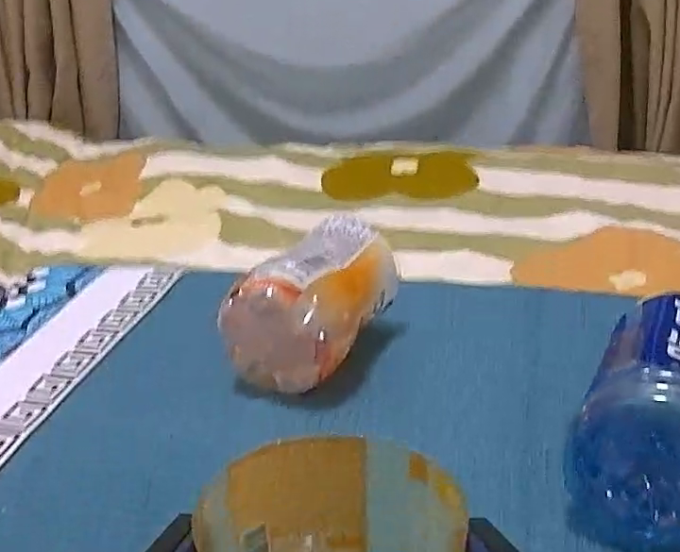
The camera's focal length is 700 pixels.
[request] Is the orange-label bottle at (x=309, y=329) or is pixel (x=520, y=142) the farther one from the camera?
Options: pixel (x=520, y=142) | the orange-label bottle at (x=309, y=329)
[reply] pixel (x=520, y=142)
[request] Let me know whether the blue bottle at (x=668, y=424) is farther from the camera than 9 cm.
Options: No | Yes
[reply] Yes
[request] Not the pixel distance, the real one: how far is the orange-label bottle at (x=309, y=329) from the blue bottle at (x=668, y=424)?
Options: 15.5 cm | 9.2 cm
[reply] 15.5 cm
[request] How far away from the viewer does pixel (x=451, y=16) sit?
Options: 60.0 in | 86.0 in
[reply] 60.0 in
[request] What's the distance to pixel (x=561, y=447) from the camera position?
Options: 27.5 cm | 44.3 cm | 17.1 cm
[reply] 27.5 cm
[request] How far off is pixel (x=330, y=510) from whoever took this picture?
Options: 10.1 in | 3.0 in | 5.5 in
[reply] 5.5 in
